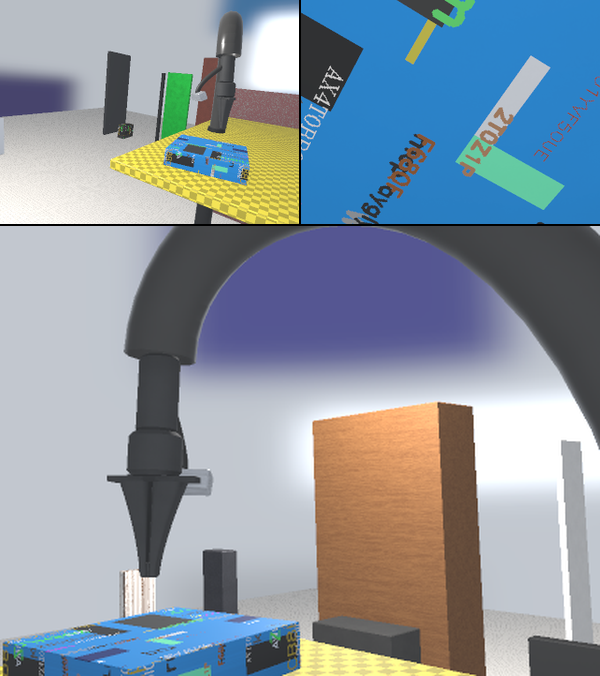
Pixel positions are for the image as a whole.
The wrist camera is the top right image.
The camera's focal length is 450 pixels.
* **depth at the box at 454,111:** 155 mm.
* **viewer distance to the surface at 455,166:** 164 mm.
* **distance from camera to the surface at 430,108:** 155 mm.
